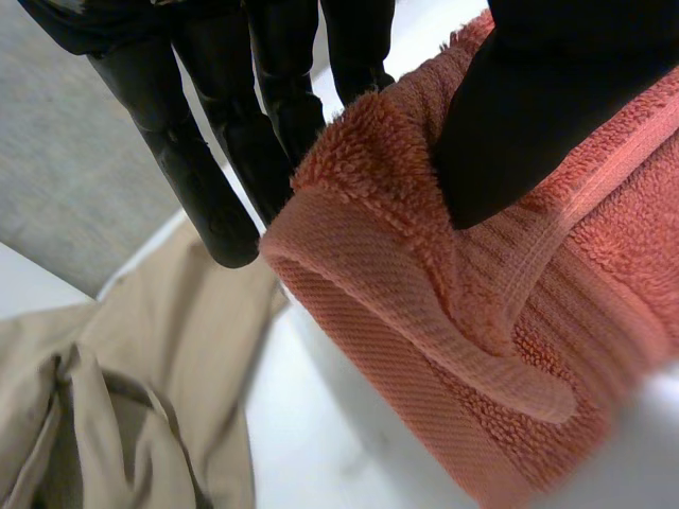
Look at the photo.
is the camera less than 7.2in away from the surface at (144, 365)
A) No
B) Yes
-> A) No
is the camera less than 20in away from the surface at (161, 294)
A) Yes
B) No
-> A) Yes
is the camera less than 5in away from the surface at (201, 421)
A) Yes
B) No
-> B) No
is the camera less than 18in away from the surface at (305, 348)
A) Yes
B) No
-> A) Yes
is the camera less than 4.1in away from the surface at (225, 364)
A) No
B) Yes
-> A) No
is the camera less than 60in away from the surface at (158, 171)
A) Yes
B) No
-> A) Yes
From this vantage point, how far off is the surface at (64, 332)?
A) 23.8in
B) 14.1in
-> B) 14.1in
